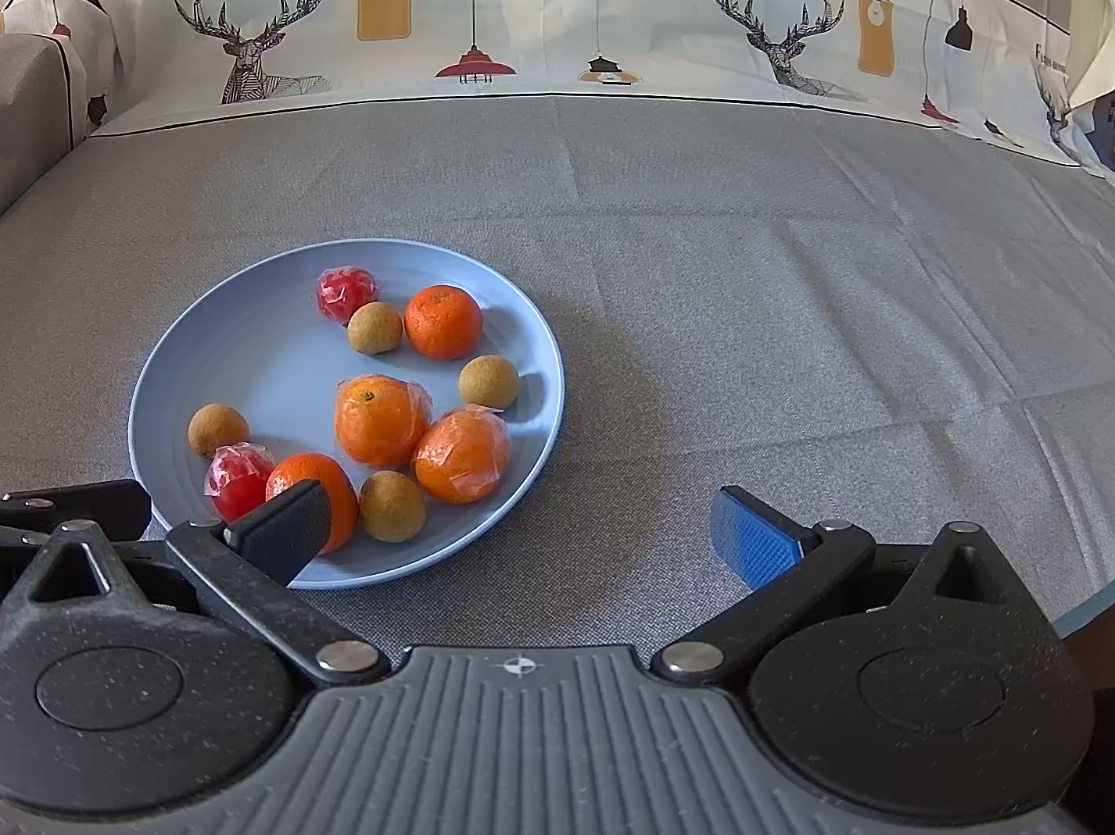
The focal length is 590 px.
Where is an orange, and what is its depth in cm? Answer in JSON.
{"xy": [442, 317], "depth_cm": 26.8}
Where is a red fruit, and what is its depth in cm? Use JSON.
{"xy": [346, 289], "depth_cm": 28.4}
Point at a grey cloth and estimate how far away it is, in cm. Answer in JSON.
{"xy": [894, 328], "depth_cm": 31.1}
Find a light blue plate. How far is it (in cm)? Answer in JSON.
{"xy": [255, 345], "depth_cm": 28.1}
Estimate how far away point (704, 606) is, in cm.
20.0
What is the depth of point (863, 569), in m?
0.076
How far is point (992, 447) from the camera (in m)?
0.244
